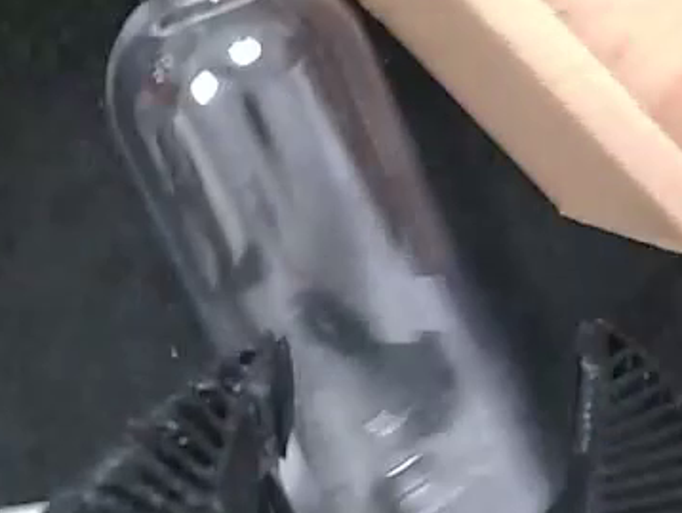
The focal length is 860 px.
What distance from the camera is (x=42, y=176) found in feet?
0.492

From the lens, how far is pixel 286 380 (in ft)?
0.401

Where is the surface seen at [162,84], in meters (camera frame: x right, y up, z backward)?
(-0.025, 0.025, -0.125)

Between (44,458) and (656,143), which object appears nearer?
(656,143)

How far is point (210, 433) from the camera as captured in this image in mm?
111

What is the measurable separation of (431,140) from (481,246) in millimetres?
22

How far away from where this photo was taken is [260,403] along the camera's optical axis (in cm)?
11.5

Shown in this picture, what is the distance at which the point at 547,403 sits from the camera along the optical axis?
0.537ft

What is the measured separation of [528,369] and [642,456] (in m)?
0.062

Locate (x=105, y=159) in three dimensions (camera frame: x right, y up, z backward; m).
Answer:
(-0.040, 0.017, -0.150)

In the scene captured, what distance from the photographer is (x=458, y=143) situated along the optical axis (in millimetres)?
155

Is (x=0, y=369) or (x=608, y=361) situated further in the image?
(x=0, y=369)

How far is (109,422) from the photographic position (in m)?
0.157

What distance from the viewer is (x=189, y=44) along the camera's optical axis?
0.123m

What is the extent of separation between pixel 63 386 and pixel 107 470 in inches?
2.19

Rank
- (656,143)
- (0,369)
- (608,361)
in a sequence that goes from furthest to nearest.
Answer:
(0,369) > (608,361) > (656,143)
